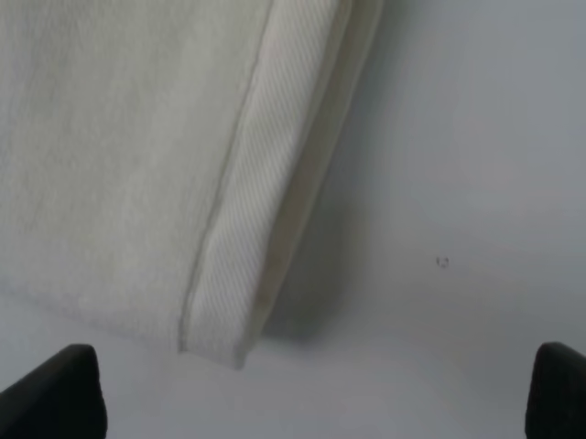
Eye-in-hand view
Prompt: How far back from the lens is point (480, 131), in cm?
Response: I'd estimate 18.8 cm.

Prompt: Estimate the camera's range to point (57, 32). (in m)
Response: The camera is 0.182 m from point (57, 32).

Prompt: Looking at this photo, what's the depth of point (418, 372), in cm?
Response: About 20.4 cm.

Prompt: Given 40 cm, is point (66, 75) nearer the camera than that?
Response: Yes.

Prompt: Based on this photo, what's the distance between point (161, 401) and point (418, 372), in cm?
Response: It comes to 9.5 cm.

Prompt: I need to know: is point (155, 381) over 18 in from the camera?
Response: No.

